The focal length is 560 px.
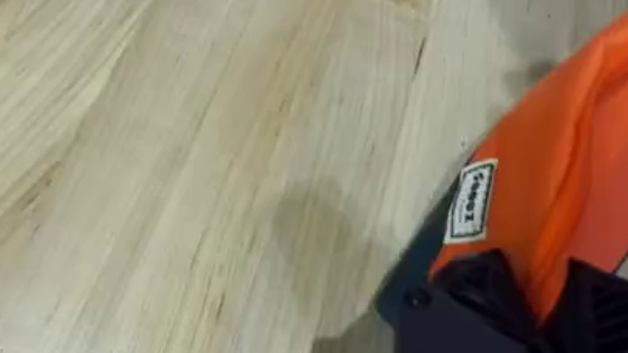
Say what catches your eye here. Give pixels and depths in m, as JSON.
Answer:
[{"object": "orange fabric", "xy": [611, 123], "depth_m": 0.197}]

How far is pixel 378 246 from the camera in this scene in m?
0.255

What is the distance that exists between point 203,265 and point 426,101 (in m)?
0.145

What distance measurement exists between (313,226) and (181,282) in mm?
61

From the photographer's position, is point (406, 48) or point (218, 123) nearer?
point (218, 123)

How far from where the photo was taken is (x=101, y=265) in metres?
0.232

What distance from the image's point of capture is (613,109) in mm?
198

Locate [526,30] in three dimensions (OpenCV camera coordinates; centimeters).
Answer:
(13.1, -9.0, 34.1)

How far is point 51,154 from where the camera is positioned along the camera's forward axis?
0.252 m

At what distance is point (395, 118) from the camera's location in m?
0.292

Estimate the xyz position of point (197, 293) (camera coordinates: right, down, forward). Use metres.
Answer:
(-0.047, 0.048, 0.233)

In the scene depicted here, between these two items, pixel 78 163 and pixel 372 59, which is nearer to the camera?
pixel 78 163

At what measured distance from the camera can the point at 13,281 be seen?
0.736ft

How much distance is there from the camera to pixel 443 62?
0.316 m

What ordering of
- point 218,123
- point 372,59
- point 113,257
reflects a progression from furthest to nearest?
1. point 372,59
2. point 218,123
3. point 113,257

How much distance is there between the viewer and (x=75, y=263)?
23.1cm

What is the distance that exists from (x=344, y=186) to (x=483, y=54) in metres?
0.127

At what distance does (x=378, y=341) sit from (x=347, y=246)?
0.044m
